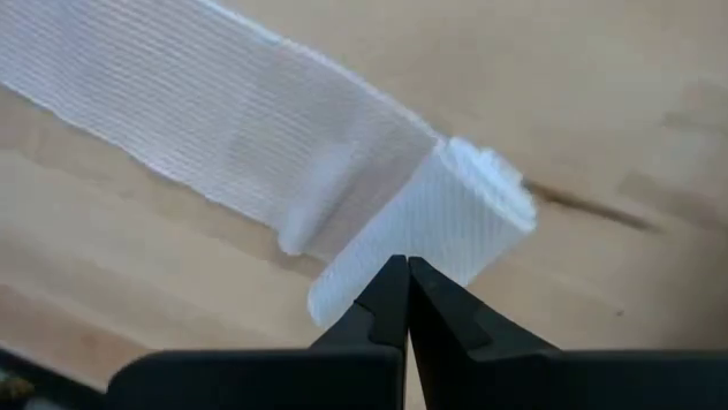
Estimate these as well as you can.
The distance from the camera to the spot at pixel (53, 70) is 0.165 m.
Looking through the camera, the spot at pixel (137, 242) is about 0.189 m away.
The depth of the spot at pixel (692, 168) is 0.131 m.
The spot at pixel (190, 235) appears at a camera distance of 0.182 m.
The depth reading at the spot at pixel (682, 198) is 0.135 m.
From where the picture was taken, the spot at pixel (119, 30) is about 0.153 m away.
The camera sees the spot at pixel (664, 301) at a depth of 0.149 m.
